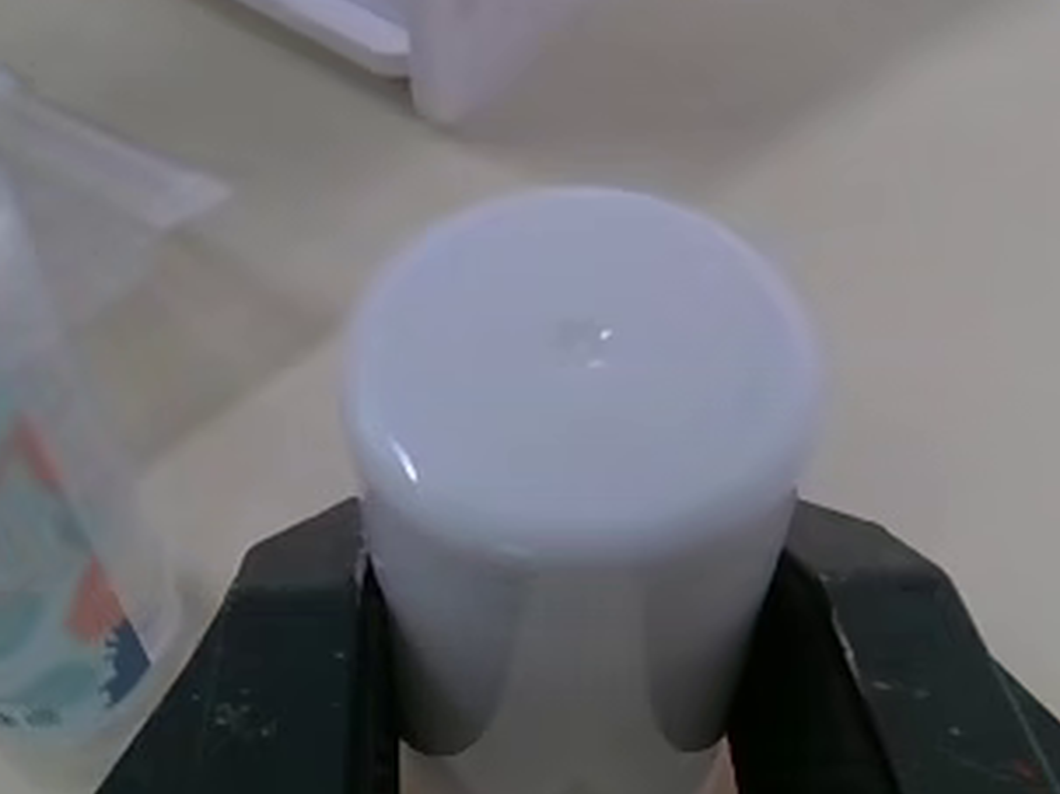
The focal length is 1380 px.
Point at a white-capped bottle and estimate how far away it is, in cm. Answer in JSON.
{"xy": [578, 501], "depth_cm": 7.1}
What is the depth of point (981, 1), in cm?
24.1
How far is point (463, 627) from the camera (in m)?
0.078
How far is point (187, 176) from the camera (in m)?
0.225
